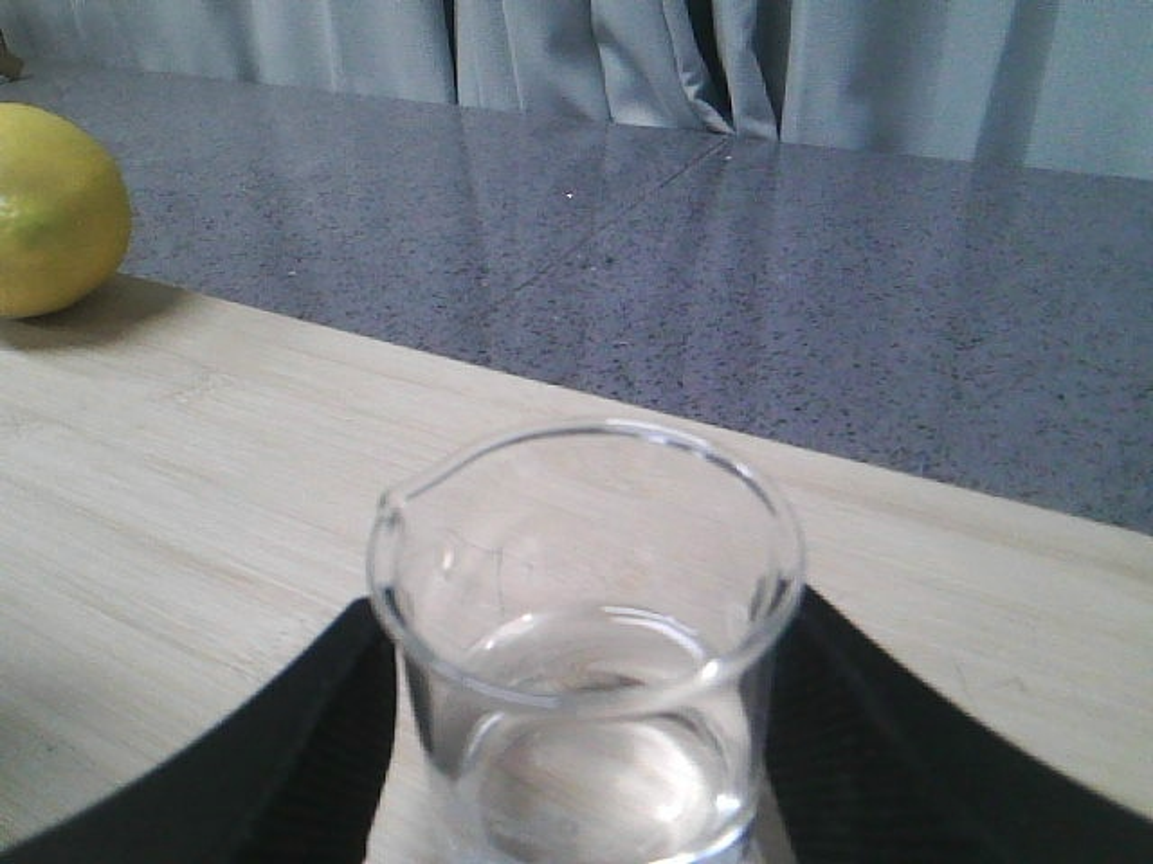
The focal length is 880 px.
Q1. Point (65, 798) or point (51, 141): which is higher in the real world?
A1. point (51, 141)

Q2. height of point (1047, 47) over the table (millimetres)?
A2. 39

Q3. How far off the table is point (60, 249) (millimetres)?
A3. 33

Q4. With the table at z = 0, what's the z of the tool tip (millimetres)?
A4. 32

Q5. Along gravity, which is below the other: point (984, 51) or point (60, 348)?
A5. point (60, 348)

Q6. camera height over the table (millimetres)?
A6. 120

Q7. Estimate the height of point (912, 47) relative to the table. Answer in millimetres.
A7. 38

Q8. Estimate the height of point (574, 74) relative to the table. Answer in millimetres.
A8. 18

